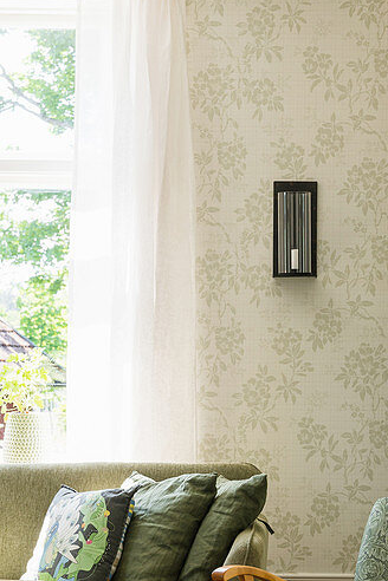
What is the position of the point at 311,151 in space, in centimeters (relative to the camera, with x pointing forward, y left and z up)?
(436, -46, 54)

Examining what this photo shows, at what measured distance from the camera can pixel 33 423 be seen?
427cm

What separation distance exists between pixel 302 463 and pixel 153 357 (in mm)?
706

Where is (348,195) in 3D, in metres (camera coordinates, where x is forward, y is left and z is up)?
(4.32, -0.60, 0.37)

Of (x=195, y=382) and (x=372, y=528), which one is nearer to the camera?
(x=372, y=528)

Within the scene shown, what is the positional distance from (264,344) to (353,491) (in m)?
0.67

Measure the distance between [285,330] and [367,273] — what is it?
38 centimetres

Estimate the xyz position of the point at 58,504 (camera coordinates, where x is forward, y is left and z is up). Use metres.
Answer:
(3.71, 0.46, -0.73)

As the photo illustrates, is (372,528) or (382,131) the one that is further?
(382,131)

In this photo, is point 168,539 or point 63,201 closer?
point 168,539

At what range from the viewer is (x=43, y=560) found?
3.58m

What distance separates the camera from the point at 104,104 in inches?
173

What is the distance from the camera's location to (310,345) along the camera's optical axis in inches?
168

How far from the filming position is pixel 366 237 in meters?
4.29

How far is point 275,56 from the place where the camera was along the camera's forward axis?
441cm

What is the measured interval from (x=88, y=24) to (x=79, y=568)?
214 cm

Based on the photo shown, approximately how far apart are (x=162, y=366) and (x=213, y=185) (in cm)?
74

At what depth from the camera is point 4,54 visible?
4639 millimetres

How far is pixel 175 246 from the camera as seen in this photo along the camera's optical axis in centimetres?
428

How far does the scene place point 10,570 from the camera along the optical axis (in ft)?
12.7

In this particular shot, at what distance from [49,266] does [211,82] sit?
3.21ft
